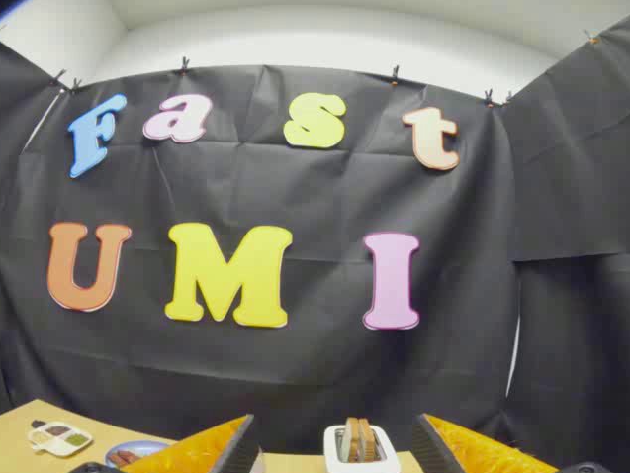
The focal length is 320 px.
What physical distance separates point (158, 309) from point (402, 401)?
2.447 ft

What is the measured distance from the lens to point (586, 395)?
471 millimetres

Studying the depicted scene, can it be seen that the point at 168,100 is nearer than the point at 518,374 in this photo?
No

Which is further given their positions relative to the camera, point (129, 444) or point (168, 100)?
point (168, 100)

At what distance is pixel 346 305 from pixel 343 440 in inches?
16.43

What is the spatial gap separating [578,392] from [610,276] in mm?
358

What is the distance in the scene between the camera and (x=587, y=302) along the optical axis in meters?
0.574

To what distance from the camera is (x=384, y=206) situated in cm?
90.2

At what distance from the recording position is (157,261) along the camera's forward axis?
0.793m

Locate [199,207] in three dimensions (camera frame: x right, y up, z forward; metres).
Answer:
(-0.317, 0.099, 0.834)

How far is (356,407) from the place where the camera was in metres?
0.756

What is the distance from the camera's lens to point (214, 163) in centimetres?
86.5

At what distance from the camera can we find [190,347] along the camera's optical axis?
752mm

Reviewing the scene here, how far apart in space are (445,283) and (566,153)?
611 mm

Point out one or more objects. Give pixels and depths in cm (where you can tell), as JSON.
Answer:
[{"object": "blue plate", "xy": [136, 449], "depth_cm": 48.8}, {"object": "white divided dish", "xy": [58, 437]}]

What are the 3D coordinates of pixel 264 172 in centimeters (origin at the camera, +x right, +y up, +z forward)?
(-14.2, 20.8, 87.4)

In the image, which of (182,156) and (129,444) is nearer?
(129,444)

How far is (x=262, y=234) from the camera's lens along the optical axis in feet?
2.758
